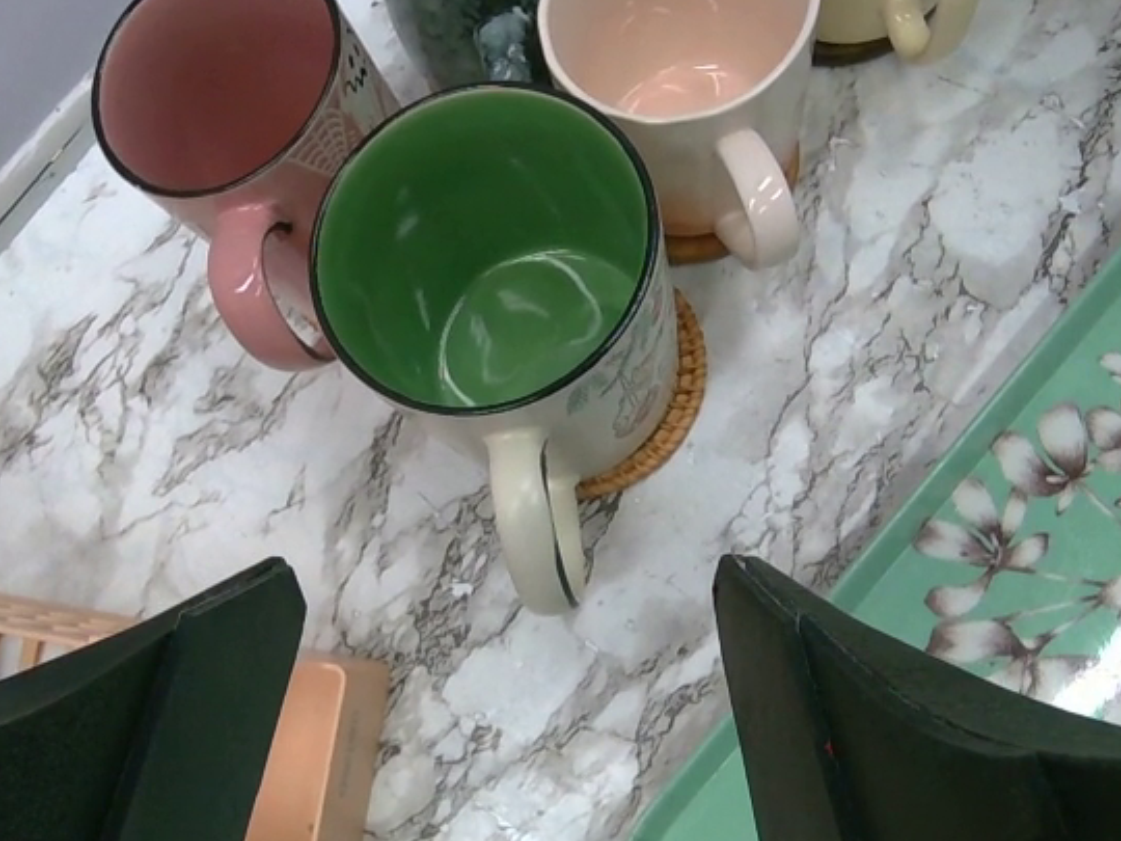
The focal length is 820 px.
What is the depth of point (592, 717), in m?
0.31
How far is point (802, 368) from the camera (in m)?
0.32
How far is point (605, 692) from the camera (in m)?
0.31
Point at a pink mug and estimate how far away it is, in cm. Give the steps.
Location: (235, 94)
Edges: (177, 217), (378, 73)
Apparent size = √((378 - 177)² + (217 - 73)²) = 247 px
Physical size ≈ 7.8 cm
Distance from the camera = focal length × physical size / apparent size = 820 × 7.8 / 247 = 25.9 cm
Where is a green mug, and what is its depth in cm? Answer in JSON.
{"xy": [493, 287], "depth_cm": 32.8}
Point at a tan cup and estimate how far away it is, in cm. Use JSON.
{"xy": [872, 1], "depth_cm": 30.9}
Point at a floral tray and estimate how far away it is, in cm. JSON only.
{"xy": [1039, 565], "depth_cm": 28.3}
